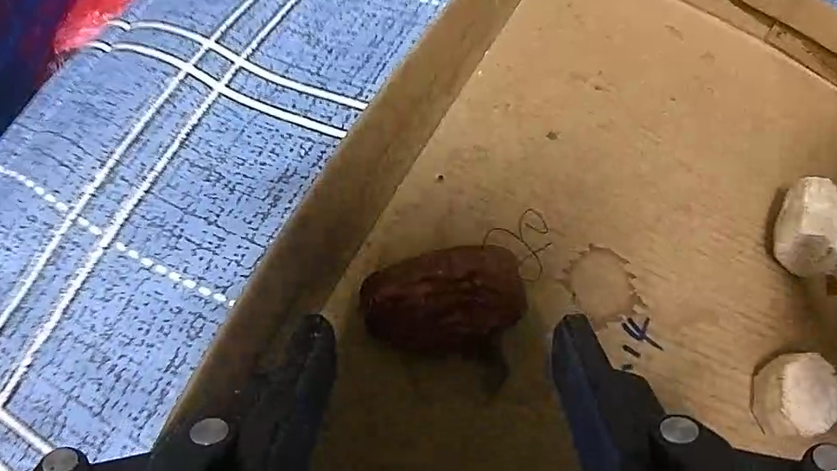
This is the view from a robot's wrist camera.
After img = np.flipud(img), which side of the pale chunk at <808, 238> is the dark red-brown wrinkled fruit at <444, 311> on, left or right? Left.
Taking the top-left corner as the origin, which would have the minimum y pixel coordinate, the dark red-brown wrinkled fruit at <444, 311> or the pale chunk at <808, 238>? The pale chunk.
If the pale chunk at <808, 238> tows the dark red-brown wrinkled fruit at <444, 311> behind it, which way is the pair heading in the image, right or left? Right.
